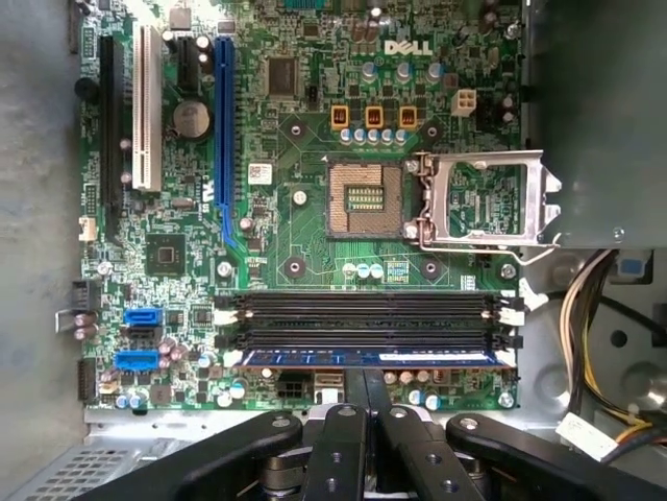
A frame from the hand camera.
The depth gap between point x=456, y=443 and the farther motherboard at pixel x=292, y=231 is 12 cm.
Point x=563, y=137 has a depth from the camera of 20 cm.
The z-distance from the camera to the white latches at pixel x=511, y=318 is 21 cm.
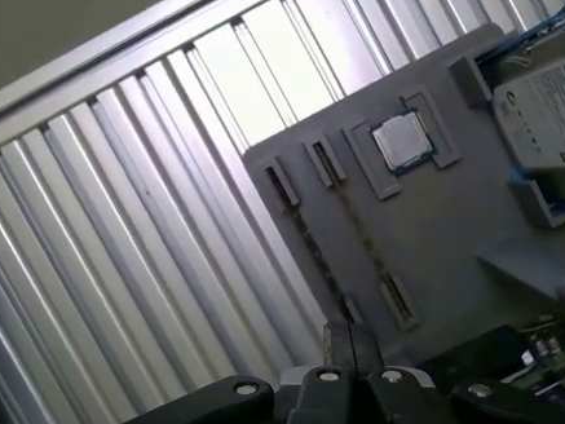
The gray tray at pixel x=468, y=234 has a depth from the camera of 36 cm.
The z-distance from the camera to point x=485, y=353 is 32 cm.
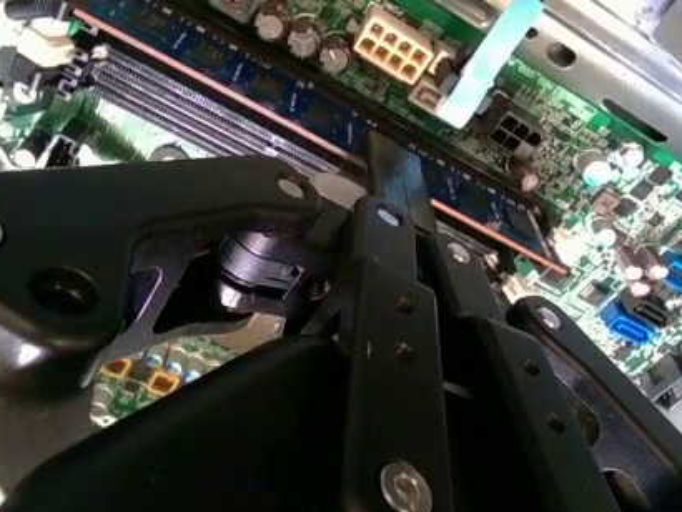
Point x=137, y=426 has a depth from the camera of 7 cm.
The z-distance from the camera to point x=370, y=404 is 7 cm.
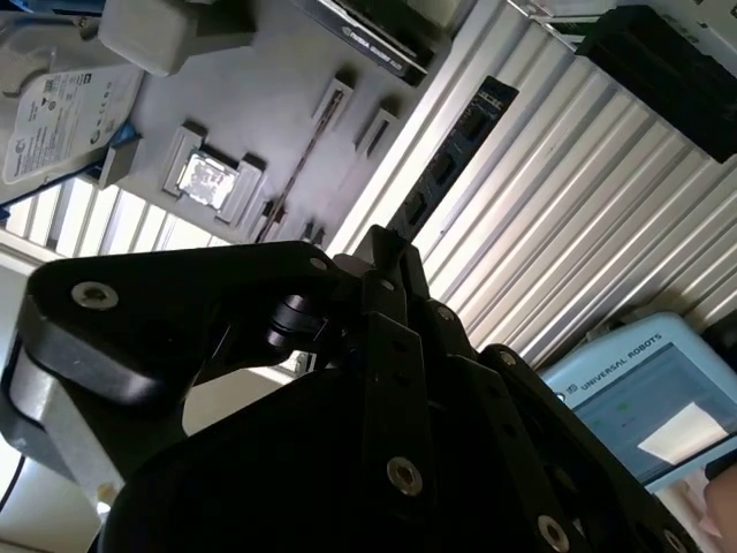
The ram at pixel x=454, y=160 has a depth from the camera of 15 cm.
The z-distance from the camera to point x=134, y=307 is 7 cm.
